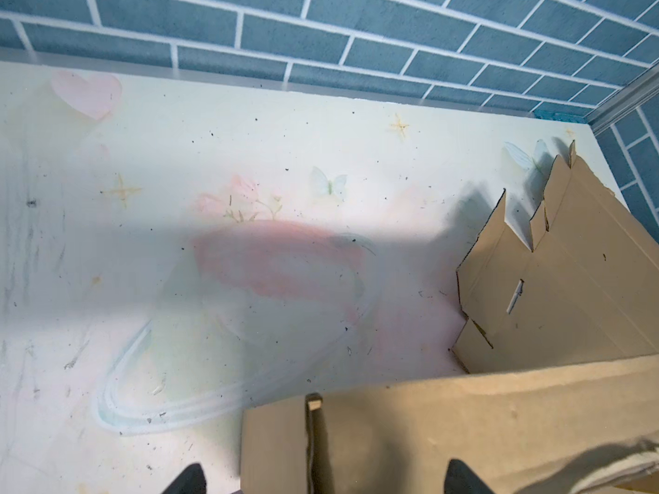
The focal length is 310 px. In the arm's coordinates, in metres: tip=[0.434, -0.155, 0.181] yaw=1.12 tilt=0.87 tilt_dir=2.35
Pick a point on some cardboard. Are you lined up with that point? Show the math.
Cardboard: pixel (556, 432)
Spot straight below the gripper: (309, 471)
Gap right in the image ≈ 0.118 m
Gap up in the image ≈ 0.007 m
Image right, in the arm's axes = (cos(yaw), sin(yaw)) = (cos(1.12), sin(1.12)) = (0.436, 0.900)
Image up, in the arm's axes = (-sin(yaw), cos(yaw)) = (-0.900, 0.436)
Move = gap right × image right + gap up × image up = 0.118 × (0.436, 0.900) + 0.007 × (-0.900, 0.436) = (0.045, 0.109) m
Target = tip + move = (0.434, -0.155) + (0.045, 0.109) = (0.479, -0.046) m
Distance to move = √(0.045² + 0.109²) = 0.118 m
Lined up (within 0.02 m)? 0.118 ≥ 0.02, so no
